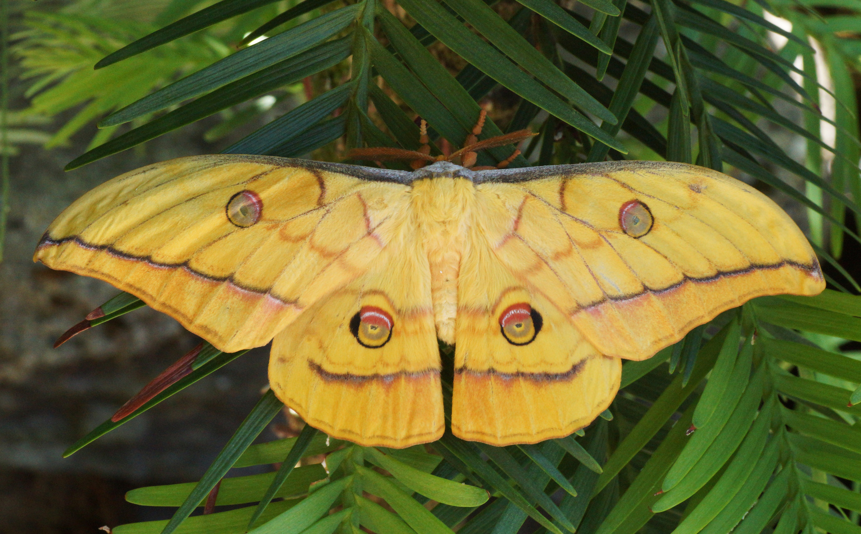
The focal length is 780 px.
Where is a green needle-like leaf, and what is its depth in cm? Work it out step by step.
Location: (226, 99)
Edge pixels: (68, 166), (347, 45)
Span in the image = √((347 − 68)² + (166 − 45)²) = 304 px
Real span ≈ 5.3 cm
Depth = focal length × real span / span in the image = 780 × 5.3 / 304 = 13.6 cm
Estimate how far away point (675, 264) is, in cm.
13.3
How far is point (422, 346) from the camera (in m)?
0.138
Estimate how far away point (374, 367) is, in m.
0.138
